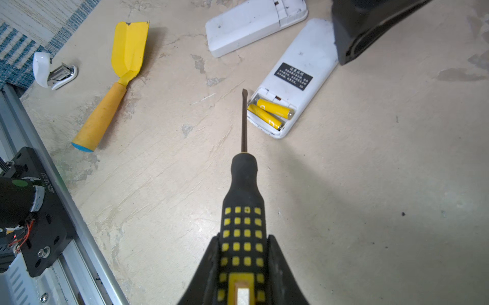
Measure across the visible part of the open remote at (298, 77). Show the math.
Actual size: about 5.4 cm
Opposite edges: (277, 62), (317, 91)
Size in pixels = sqrt((317 - 277)^2 + (91 - 62)^2) = 49 px
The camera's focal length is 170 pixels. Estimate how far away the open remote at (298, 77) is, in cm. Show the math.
Distance = focal length * actual size / size in pixels = 170 * 5.4 / 49 = 18.7 cm
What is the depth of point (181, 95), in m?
0.24
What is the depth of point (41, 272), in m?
0.23
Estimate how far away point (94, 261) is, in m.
0.21
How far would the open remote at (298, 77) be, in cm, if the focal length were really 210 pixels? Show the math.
Distance = focal length * actual size / size in pixels = 210 * 5.4 / 49 = 23.1 cm
